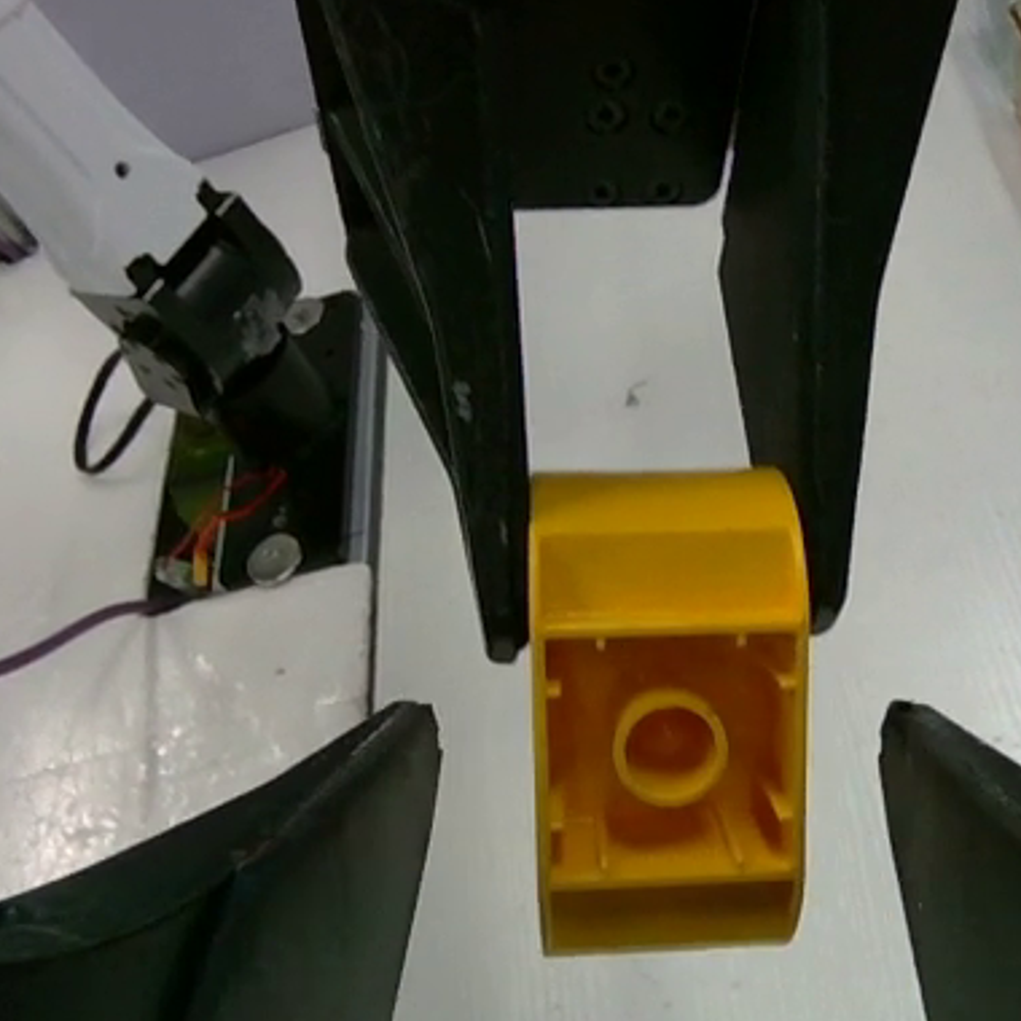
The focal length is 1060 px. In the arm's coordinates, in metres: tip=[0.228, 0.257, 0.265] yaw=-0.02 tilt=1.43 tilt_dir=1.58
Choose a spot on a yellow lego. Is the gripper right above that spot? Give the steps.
Yellow lego: pixel (667, 573)
Spot straight below the gripper: (654, 724)
Error right in the picture ≈ 0.010 m
Error up in the picture ≈ 0.002 m
Picture right, in the arm's axes = (cos(yaw), sin(yaw)) = (cos(-0.02), sin(-0.02)) = (1.000, -0.020)
Picture up, in the arm's axes = (-sin(yaw), cos(yaw)) = (0.020, 1.000)
Move = error right * picture right + error up * picture up = 0.010 * (1.000, -0.020) + 0.002 * (0.020, 1.000) = (0.010, 0.002) m
Target = tip + move = (0.228, 0.257) + (0.010, 0.002) = (0.238, 0.259) m
Distance to move = sqrt(0.010^2 + 0.002^2) = 0.010 m
Lined up (within 0.02 m)? 0.010 < 0.02, so yes
